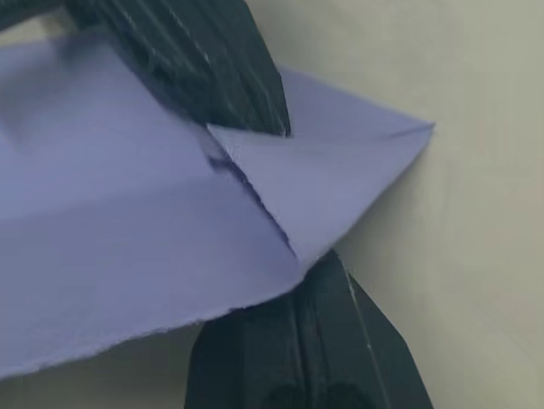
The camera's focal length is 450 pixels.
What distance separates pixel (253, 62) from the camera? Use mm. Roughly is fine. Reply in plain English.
The depth of pixel (253, 62) is 118 millimetres.
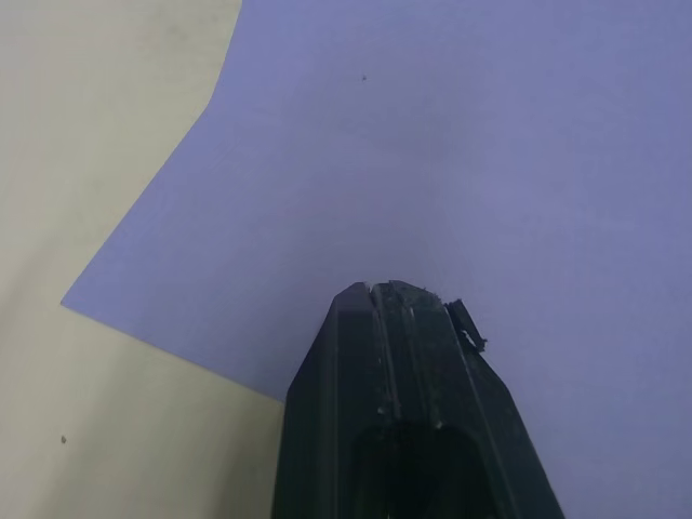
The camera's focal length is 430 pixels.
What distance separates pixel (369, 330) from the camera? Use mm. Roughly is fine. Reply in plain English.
The depth of pixel (369, 330) is 69 millimetres.
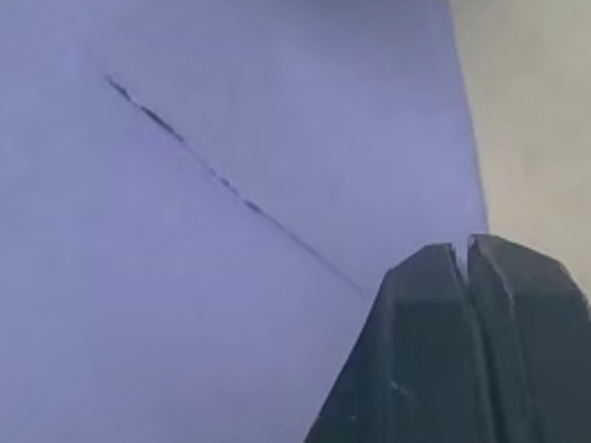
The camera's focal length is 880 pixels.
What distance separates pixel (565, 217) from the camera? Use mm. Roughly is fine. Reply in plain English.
The depth of pixel (565, 217) is 104 millimetres.
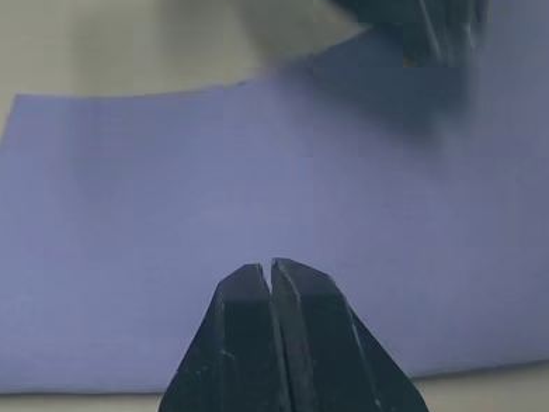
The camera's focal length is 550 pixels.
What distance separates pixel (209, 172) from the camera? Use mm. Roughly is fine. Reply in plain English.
The depth of pixel (209, 172) is 110 millimetres.
